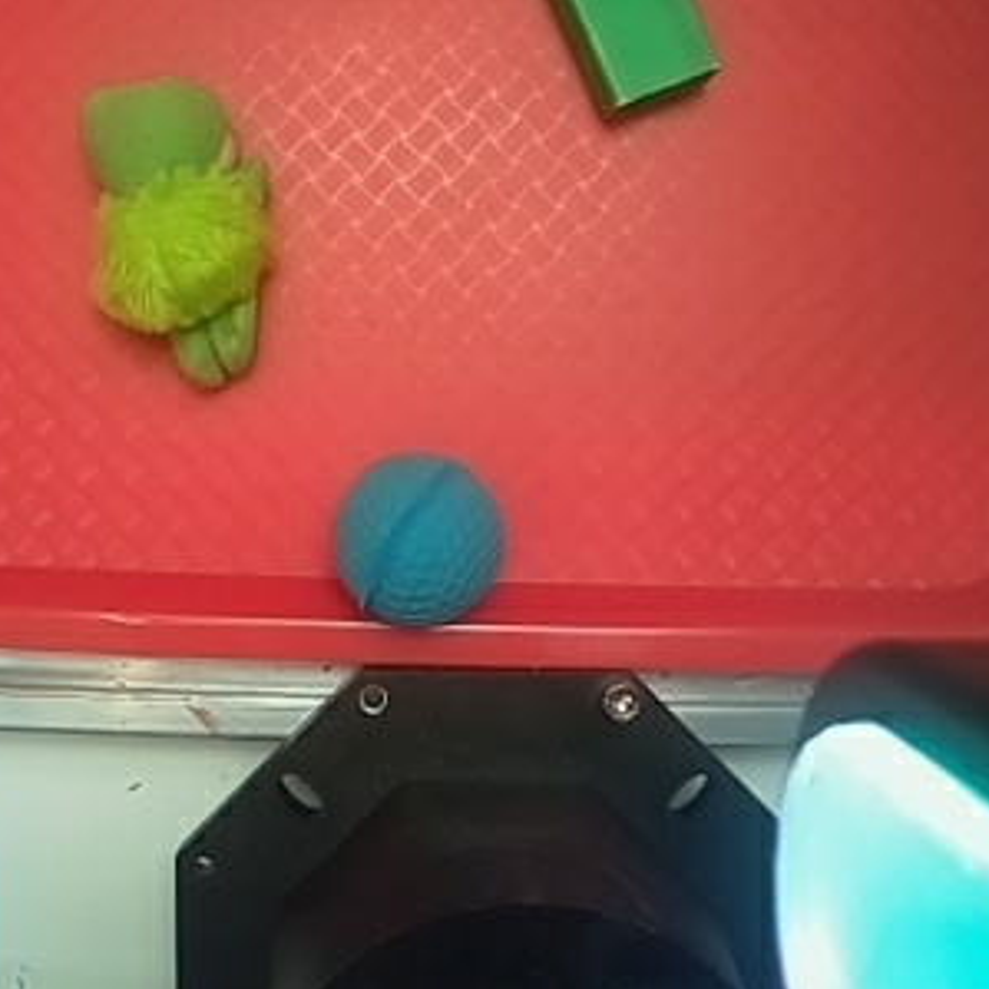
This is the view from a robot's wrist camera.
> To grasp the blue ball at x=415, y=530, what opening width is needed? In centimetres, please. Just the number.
3.8
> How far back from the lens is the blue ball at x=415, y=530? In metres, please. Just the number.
0.248
